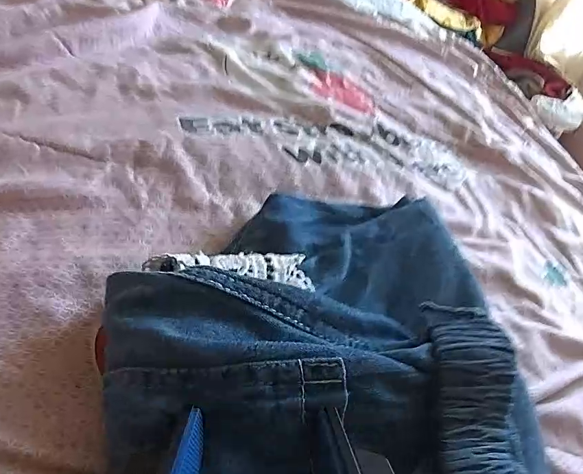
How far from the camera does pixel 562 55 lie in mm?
1483

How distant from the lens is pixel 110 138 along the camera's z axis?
0.720 feet

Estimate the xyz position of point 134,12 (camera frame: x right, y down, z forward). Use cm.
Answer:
(-13.0, -20.5, 31.7)

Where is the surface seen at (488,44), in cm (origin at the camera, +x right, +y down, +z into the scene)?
(91.1, -93.5, 167.1)

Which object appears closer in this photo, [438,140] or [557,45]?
[438,140]

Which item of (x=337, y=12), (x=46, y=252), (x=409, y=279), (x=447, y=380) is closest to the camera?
(x=447, y=380)

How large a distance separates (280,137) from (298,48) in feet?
0.604

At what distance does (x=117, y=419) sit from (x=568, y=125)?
1763mm

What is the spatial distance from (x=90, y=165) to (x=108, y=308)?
108 mm

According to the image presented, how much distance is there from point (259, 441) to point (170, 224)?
0.124m

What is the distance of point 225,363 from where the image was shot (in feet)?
0.371

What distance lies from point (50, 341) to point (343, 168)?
0.660ft

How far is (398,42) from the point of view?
1.863 feet

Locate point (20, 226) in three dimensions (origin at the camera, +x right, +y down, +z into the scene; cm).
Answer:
(-12.5, -1.0, 16.8)

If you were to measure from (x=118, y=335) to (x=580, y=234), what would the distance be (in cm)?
44.0

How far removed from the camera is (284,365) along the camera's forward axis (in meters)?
0.114

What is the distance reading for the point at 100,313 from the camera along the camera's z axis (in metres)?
0.156

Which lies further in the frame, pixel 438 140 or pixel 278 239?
pixel 438 140

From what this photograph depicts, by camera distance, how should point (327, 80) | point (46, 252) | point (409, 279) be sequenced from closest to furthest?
point (46, 252)
point (409, 279)
point (327, 80)

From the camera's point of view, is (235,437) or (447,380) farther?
(447,380)

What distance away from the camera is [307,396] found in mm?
112

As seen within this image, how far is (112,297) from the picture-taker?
13.1cm

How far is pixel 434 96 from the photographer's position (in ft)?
1.480
